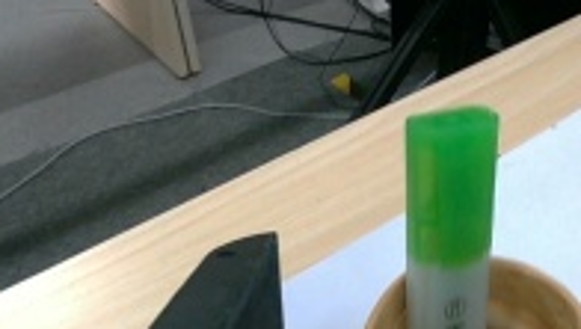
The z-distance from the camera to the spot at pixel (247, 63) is 183.2 cm.
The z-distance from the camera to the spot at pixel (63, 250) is 135.1 cm.
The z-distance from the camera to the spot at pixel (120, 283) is 33.6 cm.
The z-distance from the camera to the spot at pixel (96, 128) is 165.7 cm.
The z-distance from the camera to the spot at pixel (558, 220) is 31.2 cm.
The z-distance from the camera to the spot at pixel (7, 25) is 208.3 cm.
